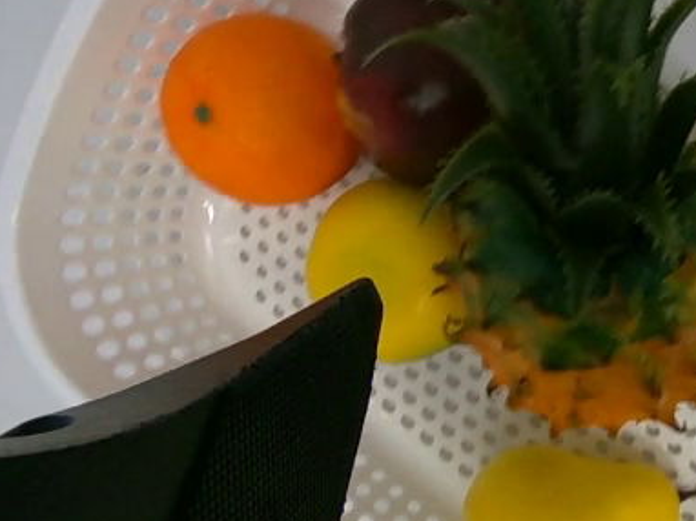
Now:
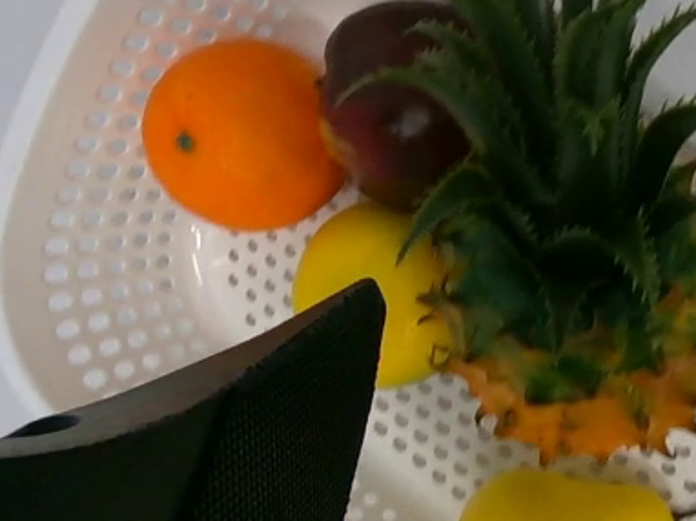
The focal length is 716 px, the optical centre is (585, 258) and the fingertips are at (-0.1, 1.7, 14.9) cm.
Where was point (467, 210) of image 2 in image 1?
[489, 172]
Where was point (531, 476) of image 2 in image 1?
[538, 453]
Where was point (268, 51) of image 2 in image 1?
[285, 27]
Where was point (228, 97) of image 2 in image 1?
[246, 70]
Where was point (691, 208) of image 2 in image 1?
out of view
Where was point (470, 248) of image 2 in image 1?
[488, 216]
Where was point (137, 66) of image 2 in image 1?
[155, 39]
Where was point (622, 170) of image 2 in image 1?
[642, 137]
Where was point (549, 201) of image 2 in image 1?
[570, 167]
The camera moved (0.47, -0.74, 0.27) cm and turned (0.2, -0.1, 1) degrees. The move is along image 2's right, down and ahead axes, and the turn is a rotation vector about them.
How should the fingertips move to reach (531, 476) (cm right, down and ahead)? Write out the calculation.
In image 1: (538, 453)
Lens distortion: small
Corrected for the turn = (538, 453) rotated by (-0.2, 0.1, -1) degrees = (543, 456)
Shift in y = 456 − 476 = -20 px
Pixels from centre = 456 − 258 = 198 px
Depth = (focal length × move down − pixels from centre × move ahead) / shift = (716 × (-0.74) − 198 × 0.27) / (-20) = (-529.84 − 53.46) / (-20) = -583.3 / (-20) = 29.2 cm
Right of the camera = (x − centre x) × depth / focal length = (531 − 585) × 29.2 / 716 = -2.2 cm
Down from the camera = (y − centre y) × depth / focal length = (476 − 258) × 29.2 / 716 = 8.9 cm
Offset = (right, down, depth) − fingertips = (-2.2, 8.9, 29.2) − (-0.1, 1.7, 14.9) = (-2.1, 7.2, 14.3) cm
Between the fingers? no
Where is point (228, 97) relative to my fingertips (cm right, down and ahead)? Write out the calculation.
In image 1: (246, 70)
Lens distortion: small
Corrected for the turn = (246, 70) rotated by (-0.2, 0.1, -1) degrees = (245, 79)
Shift in y = 79 − 97 = -18 px
Pixels from centre = 79 − 258 = -179 px
Depth = (focal length × move down − pixels from centre × move ahead) / shift = (716 × (-0.74) − (-179) × 0.27) / (-18) = (-529.84 − (-48.33)) / (-18) = -481.51 / (-18) = 26.8 cm
Right of the camera ≈ -13.5 cm
Down from the camera ≈ -6.1 cm
Offset = (right, down, depth) − fingertips = (-13.5, -6.1, 26.8) − (-0.1, 1.7, 14.9) = (-13.4, -7.8, 11.9) cm
Between the fingers? no
